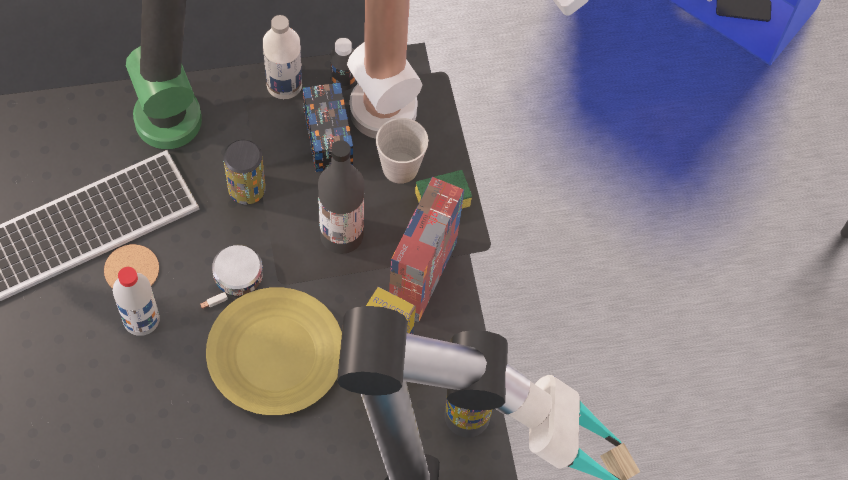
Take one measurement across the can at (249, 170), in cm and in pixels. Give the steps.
True size: about 6.3 cm
Edge pixels: (226, 174), (263, 169)
Apparent size = sqrt((263 - 226)^2 + (174 - 169)^2) = 37 px
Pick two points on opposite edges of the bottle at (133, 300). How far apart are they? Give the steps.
True size: about 5.9 cm
Edge pixels: (117, 306), (152, 295)
Apparent size = sqrt((152 - 117)^2 + (306 - 295)^2) = 37 px
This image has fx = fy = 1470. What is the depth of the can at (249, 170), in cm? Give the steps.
Depth = focal length * true size / apparent size = 1470 * 6.3 / 37 = 250.3 cm
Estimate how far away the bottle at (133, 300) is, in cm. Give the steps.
Depth = focal length * true size / apparent size = 1470 * 5.9 / 37 = 234.4 cm
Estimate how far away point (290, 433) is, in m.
2.408
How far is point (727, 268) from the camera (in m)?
3.551
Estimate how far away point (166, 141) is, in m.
2.606
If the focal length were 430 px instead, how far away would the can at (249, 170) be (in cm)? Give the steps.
Depth = focal length * true size / apparent size = 430 * 6.3 / 37 = 73.2 cm
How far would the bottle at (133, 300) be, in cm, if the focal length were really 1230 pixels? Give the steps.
Depth = focal length * true size / apparent size = 1230 * 5.9 / 37 = 196.1 cm
